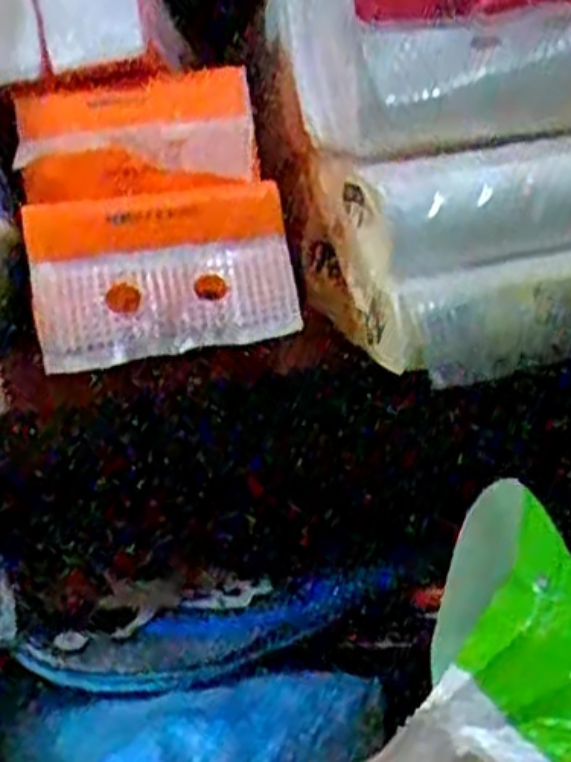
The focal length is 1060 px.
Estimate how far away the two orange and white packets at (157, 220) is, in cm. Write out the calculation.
Edges: (130, 84), (176, 354)
Actual span ≈ 15.9 cm
Span in the image = √((176 - 130)² + (354 - 84)²) = 274 px
Distance from the camera = focal length · actual span / span in the image = 1060 · 15.9 / 274 = 61.5 cm
